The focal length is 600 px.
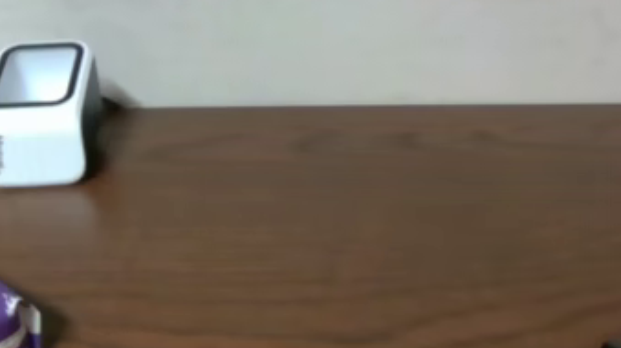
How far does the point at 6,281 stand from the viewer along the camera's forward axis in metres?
0.374

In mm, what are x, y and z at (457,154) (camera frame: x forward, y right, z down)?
(521, 126, -16)

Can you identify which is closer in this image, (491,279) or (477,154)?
(491,279)

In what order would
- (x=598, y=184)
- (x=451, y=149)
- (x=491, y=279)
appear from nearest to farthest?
(x=491, y=279) → (x=598, y=184) → (x=451, y=149)

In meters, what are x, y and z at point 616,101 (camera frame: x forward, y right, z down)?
(0.596, 0.299, -0.070)

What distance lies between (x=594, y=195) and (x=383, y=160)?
0.164 meters

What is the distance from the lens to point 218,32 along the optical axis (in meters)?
0.555

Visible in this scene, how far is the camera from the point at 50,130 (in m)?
0.442

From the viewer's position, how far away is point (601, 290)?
36.9cm

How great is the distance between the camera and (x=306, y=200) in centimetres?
46.0

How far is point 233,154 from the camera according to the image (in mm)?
524

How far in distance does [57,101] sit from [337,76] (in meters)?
0.259

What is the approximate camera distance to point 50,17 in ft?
1.797

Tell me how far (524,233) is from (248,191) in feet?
0.678

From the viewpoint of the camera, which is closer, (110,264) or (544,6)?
(110,264)

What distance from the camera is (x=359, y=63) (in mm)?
571

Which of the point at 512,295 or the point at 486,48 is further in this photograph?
the point at 486,48

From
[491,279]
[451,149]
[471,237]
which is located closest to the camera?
[491,279]

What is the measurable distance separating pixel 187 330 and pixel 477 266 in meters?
0.188

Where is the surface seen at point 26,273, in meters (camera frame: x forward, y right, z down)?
(0.382, -0.188, 0.066)

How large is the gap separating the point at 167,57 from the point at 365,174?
227 millimetres

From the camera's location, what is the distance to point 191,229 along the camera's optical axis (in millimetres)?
425

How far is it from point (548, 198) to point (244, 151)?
25.3cm
